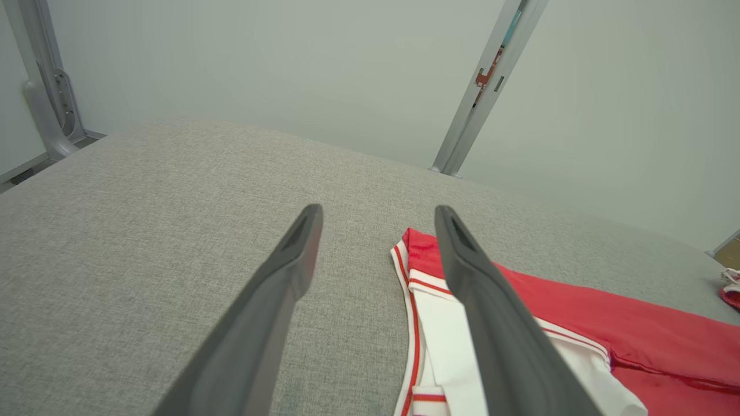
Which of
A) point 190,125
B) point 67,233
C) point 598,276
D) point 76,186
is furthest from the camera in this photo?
point 190,125

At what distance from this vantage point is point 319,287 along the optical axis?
0.214 m

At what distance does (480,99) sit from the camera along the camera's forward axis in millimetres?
654

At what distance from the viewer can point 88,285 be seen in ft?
0.575

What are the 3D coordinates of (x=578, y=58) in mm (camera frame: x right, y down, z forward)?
(455, -306, 592)

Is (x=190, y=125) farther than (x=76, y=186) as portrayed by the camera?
Yes

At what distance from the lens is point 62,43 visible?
2.038ft

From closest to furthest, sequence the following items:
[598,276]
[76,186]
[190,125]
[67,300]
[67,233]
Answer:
[67,300] → [67,233] → [76,186] → [598,276] → [190,125]

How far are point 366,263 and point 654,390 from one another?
0.830 feet

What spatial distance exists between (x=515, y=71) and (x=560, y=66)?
0.315 ft

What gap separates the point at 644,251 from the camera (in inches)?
16.48

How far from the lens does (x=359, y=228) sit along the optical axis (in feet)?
0.908

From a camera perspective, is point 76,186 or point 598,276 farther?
point 598,276

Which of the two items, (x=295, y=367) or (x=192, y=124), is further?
(x=192, y=124)

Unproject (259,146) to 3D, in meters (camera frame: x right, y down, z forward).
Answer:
(-0.143, -0.069, 0.365)

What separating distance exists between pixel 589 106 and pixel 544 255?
537 mm

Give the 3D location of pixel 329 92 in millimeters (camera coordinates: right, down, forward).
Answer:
(-96, -252, 663)

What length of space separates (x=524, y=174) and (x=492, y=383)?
2.652 feet

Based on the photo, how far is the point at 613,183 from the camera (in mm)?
757

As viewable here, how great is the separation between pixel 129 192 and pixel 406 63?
0.560m

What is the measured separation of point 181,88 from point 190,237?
0.632 m

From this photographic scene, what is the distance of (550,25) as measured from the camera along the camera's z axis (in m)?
0.561

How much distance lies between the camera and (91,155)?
0.286 metres
